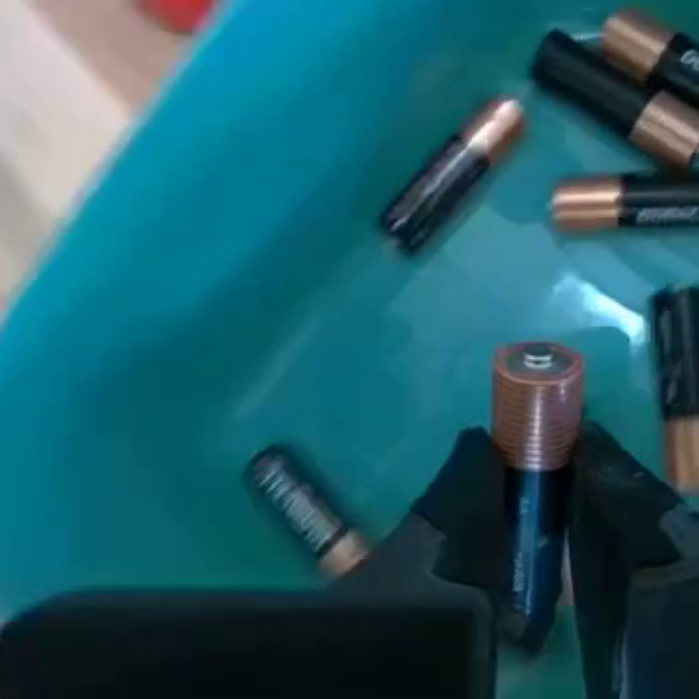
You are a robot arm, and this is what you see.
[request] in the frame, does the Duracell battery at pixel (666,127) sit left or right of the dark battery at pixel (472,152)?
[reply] right
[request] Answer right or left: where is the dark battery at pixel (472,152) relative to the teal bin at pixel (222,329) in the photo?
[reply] right
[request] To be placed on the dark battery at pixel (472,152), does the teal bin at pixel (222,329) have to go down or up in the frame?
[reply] up
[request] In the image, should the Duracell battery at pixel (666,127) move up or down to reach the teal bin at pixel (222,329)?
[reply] down
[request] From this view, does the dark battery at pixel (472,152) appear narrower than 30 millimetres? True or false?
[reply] true
